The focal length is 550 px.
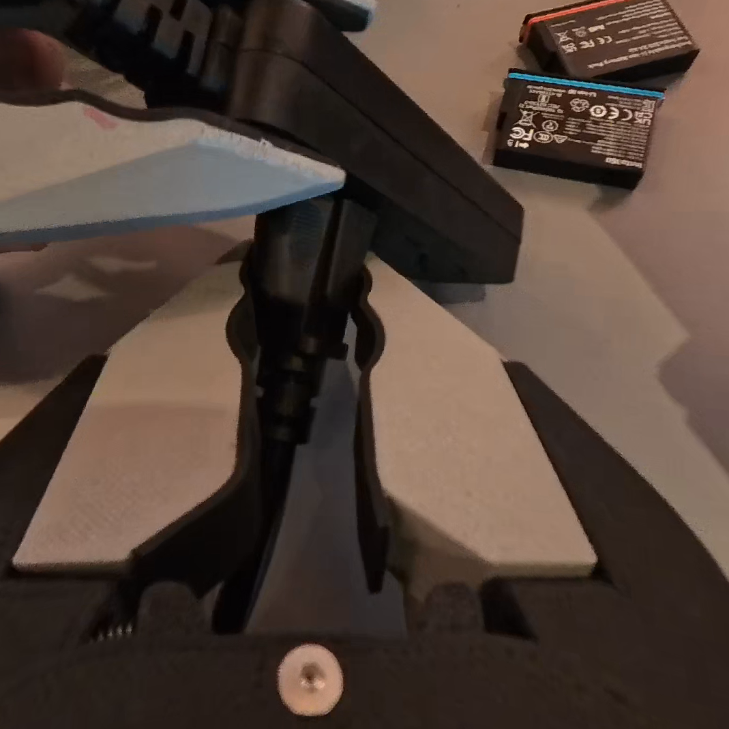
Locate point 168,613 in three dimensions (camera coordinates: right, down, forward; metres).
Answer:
(-0.021, 0.026, 0.059)

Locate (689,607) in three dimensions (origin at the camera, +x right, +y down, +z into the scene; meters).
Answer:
(0.034, 0.025, 0.067)

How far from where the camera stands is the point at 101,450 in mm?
75

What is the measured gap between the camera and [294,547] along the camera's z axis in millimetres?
165

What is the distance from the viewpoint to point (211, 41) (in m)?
0.084

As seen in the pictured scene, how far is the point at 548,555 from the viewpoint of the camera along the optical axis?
7.0cm

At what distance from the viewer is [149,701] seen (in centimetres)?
5.0

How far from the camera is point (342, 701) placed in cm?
5.3

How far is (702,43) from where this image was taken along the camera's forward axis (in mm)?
230

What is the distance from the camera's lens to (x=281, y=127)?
0.088m

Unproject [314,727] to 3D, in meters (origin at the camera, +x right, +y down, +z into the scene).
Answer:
(-0.005, 0.030, 0.051)

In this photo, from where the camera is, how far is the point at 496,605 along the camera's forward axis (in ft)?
0.225
